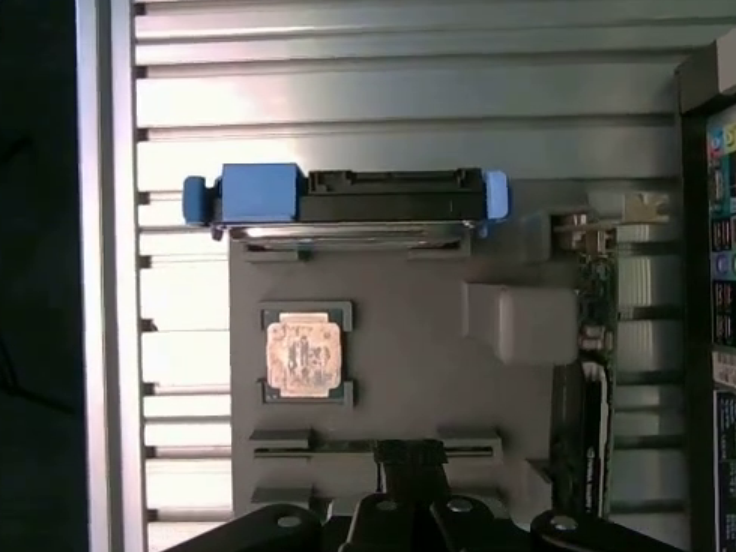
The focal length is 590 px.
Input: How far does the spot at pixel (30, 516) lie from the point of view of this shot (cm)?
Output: About 119.0 centimetres from the camera.
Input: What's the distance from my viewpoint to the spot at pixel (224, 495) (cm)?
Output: 36.5 centimetres from the camera.
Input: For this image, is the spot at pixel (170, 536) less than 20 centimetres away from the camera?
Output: no
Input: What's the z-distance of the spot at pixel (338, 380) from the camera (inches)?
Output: Looks like 13.5 inches.
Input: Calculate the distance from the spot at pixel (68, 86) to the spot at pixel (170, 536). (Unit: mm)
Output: About 1079 millimetres apart.
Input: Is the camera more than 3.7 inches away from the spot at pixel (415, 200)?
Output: yes
